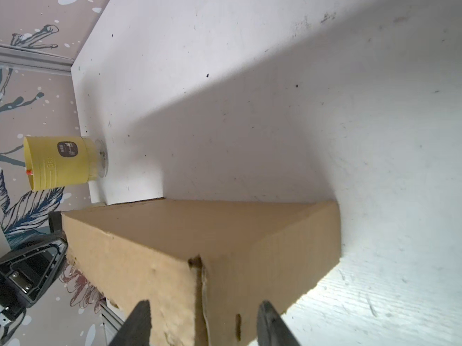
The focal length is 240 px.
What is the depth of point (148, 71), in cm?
40.5
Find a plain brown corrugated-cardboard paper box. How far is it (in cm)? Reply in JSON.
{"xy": [206, 258], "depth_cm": 11.2}
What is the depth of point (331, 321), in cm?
22.5
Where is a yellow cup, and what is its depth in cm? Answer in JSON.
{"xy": [63, 160], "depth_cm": 52.1}
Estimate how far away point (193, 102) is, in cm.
33.0
